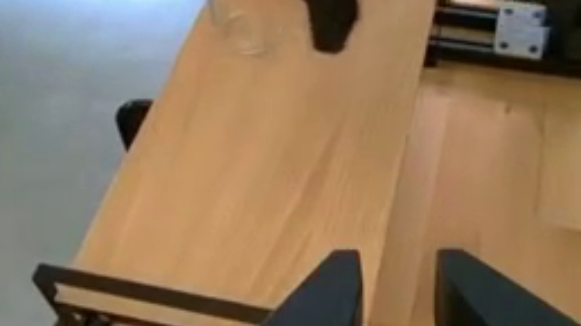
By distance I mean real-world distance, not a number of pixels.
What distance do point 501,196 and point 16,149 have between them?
1.492 m

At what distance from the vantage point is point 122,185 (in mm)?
516

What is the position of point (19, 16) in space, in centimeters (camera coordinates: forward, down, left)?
(220.1, -43.6, 80.6)

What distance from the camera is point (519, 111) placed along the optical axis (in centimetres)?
72.4

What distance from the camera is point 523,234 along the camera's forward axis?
63.7 cm

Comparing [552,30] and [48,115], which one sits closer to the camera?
[552,30]

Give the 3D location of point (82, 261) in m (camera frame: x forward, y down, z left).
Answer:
(0.478, 0.064, 0.134)

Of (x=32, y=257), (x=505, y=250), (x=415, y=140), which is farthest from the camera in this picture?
(x=32, y=257)

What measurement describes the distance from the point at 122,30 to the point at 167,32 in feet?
0.444

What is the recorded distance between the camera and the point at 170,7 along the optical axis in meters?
2.166

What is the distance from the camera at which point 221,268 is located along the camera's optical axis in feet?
1.536

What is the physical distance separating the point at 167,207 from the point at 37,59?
172.7cm

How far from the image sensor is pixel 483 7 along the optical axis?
799 mm

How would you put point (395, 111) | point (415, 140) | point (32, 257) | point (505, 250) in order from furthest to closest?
point (32, 257)
point (415, 140)
point (505, 250)
point (395, 111)

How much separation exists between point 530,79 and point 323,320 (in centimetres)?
72.2

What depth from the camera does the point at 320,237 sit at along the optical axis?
1.566 feet

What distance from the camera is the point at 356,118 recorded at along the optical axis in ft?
1.766

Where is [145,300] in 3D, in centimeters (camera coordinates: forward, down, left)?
(42.9, 8.0, 8.4)

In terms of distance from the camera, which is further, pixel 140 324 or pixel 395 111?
pixel 395 111

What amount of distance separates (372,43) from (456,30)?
0.239 meters

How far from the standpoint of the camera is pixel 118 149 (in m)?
1.836

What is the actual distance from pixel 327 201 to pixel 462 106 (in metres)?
0.295

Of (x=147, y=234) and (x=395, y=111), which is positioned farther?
(x=395, y=111)
